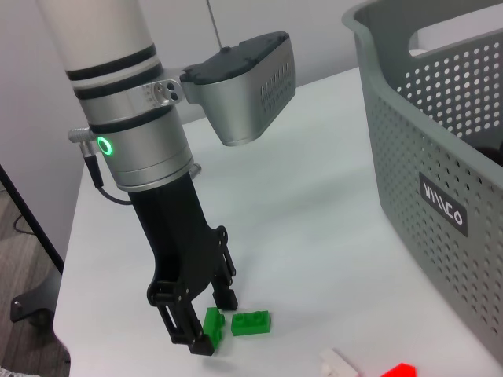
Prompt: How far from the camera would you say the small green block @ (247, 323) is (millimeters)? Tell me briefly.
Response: From where the picture was taken, the small green block @ (247, 323) is about 390 millimeters away.

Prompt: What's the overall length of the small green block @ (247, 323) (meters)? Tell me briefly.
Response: Along its longest axis, the small green block @ (247, 323) measures 0.033 meters.

